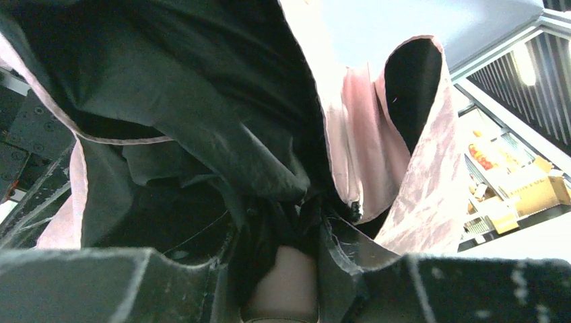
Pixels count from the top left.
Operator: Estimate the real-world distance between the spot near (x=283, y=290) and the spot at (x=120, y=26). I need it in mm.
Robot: 96 mm
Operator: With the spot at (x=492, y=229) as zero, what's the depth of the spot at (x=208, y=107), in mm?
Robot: -3314 mm
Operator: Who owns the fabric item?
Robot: The photo can't show who owns it.
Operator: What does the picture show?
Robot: A close-up of a black and pink fabric item at a black gripper, with a pale surface and some boxes on a shelf in the background.
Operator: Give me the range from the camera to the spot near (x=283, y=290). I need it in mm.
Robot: 90 mm
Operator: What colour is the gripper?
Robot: Black.
